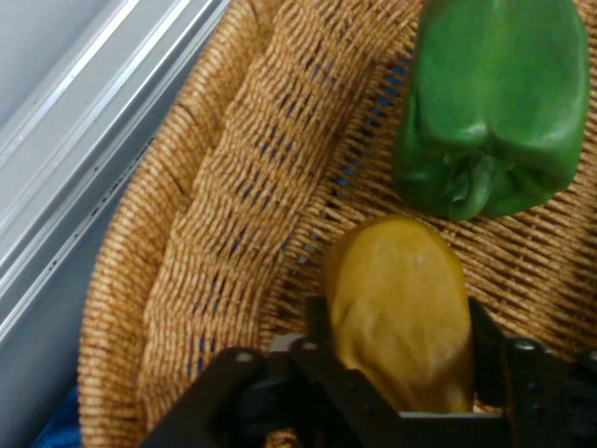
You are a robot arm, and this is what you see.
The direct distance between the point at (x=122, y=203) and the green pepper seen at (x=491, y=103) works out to twelve centimetres.
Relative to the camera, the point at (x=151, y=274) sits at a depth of nineteen centimetres.
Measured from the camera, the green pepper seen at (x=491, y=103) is nineteen centimetres away.
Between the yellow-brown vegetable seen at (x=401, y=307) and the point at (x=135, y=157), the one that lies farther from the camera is the point at (x=135, y=157).
